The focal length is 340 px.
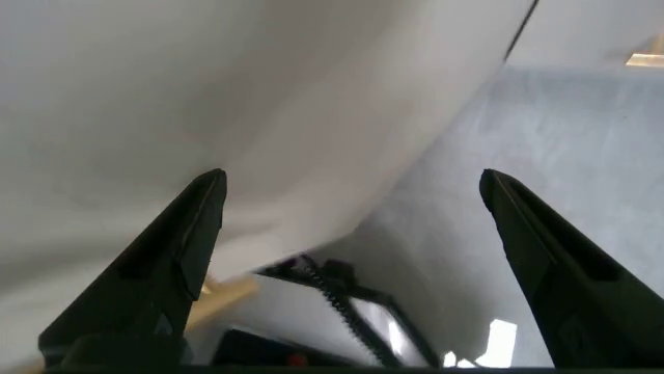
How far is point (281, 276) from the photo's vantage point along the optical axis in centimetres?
50.7

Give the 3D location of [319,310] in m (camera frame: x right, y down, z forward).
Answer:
(-0.017, 0.175, 0.477)

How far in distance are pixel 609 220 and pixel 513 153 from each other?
0.19 metres

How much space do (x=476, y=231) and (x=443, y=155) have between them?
159mm

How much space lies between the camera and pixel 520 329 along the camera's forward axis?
610 millimetres

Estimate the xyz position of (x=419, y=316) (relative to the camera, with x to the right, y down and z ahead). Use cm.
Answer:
(17.5, 25.7, 66.5)

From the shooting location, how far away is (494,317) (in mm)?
624

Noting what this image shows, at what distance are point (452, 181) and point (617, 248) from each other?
0.959ft

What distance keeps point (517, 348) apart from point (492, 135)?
15.52 inches

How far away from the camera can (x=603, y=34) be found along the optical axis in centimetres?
42.4

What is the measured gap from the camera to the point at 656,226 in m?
0.56

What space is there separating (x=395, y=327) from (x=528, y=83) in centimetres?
50.8

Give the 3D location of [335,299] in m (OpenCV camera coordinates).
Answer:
(0.007, 0.156, 0.465)

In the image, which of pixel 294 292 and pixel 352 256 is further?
pixel 352 256

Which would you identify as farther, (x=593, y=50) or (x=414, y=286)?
(x=414, y=286)

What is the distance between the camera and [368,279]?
697 mm

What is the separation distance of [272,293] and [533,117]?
0.56m

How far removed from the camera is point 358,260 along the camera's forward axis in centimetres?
70.5

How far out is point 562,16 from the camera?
1.319 ft

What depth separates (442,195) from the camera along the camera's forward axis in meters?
0.67

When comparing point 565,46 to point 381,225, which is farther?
point 381,225
